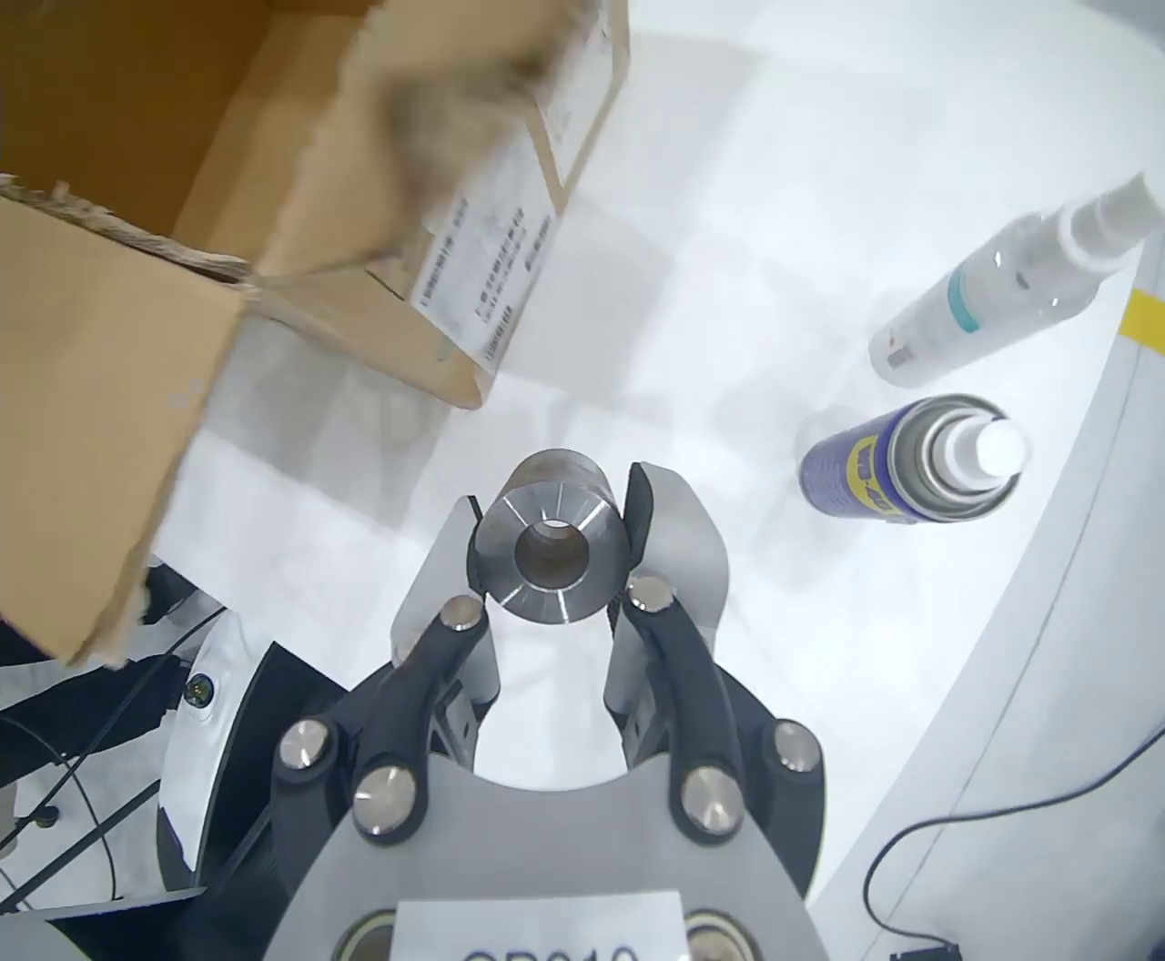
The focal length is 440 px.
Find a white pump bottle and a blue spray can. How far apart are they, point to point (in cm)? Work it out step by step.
White pump bottle: at (992, 292), depth ≈ 13.9 cm
Blue spray can: at (901, 464), depth ≈ 14.1 cm
Offset in the image plane ≈ 7.2 cm
Depth offset = 14.1 - 13.9 = 0.2 cm
Total distance = sqrt(offset in the image plane^2 + depth offset^2) = sqrt(7.2^2 + 0.2^2) = 7.2 cm
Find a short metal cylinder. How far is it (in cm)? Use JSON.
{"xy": [551, 505], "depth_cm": 10.5}
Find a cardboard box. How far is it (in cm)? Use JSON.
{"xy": [110, 364], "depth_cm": 12.1}
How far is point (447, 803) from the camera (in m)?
0.065
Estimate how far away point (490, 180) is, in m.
0.181
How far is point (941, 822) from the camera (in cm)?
69.2
